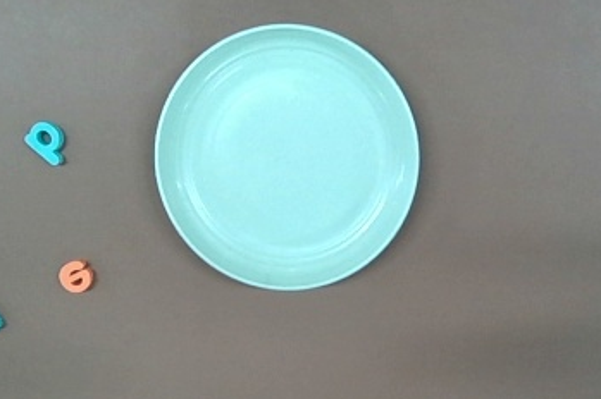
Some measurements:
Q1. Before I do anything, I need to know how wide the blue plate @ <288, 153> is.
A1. 19.6 cm

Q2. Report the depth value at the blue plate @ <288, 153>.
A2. 51.9 cm

